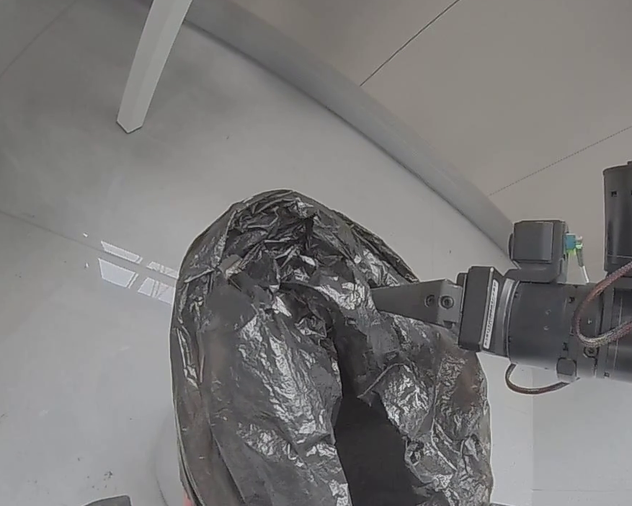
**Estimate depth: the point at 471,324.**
7.8 inches.

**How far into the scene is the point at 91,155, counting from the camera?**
16.4 inches.

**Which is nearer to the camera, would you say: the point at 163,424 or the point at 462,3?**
The point at 163,424.

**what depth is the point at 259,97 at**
25.0 inches.

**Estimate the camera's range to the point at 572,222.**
31.4 inches.

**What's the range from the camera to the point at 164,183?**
18.3 inches.

